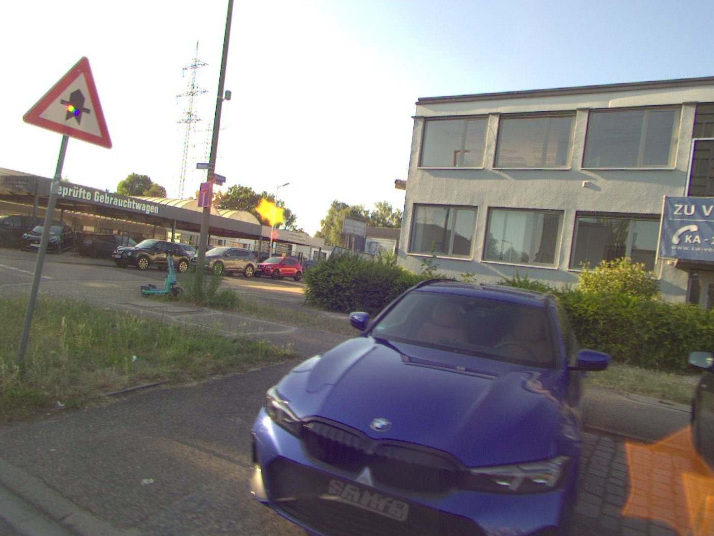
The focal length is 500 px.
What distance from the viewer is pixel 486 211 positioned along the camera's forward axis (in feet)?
57.6

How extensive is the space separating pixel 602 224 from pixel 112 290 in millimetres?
16067

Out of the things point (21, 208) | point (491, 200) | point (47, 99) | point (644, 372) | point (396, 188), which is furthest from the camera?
point (21, 208)

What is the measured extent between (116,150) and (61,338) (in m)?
2.41

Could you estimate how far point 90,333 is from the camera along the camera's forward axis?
624 cm

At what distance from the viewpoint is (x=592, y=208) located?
15.9 meters

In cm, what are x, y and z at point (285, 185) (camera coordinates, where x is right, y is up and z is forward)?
(-546, 596, 3783)

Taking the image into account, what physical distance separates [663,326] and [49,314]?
11.3m

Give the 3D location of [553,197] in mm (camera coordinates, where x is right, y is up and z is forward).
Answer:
(6386, 2190, 16488)

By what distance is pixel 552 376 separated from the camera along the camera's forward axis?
3139 millimetres

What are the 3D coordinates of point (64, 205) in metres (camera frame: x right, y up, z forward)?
(-21.12, 4.38, 35.60)

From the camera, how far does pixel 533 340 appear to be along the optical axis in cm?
454

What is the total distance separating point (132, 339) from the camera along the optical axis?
661 cm

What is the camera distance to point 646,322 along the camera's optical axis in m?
10.4

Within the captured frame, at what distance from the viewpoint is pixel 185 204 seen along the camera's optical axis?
127 ft

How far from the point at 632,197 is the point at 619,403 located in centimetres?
1078

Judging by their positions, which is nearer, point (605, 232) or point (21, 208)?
point (605, 232)

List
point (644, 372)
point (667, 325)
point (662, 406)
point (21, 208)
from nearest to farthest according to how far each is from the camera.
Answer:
point (662, 406) < point (644, 372) < point (667, 325) < point (21, 208)

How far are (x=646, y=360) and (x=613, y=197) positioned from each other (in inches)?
271

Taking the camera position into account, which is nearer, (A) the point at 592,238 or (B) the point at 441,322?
(B) the point at 441,322

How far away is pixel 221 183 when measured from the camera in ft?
42.0

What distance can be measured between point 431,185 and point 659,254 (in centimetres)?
758

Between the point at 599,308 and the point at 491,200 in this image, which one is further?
the point at 491,200
